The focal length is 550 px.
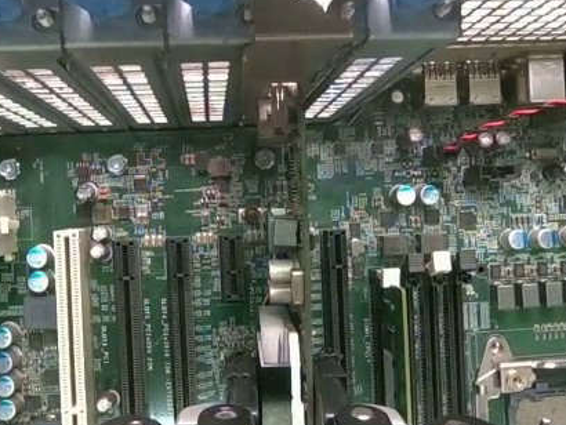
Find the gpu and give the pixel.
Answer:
(280, 338)

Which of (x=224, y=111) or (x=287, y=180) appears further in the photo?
(x=287, y=180)

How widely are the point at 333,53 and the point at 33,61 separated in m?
0.065

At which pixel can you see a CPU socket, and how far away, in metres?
(565,393), 0.231 metres

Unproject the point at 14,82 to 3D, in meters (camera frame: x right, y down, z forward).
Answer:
(-0.065, -0.032, 0.127)

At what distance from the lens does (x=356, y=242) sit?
0.728ft

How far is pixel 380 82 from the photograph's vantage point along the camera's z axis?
154 millimetres

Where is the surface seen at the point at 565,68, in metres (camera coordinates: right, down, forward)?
(0.106, -0.055, 0.208)

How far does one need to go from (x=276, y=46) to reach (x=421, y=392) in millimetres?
164

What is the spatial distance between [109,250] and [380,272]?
0.344 ft

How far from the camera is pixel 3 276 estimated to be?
205 mm

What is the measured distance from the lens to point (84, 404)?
0.196 m

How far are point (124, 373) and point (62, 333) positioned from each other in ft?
0.096

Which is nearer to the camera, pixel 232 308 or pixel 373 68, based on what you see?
pixel 373 68

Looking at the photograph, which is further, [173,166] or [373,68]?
[173,166]

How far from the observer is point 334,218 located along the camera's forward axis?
0.222 m

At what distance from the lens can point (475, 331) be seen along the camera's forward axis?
0.229 meters

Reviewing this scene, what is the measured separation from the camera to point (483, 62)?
0.209 metres

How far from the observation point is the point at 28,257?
19.9 centimetres
